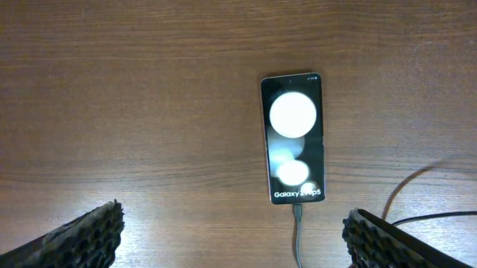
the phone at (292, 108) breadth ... 71 mm
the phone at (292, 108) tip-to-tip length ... 163 mm
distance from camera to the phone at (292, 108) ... 293 mm
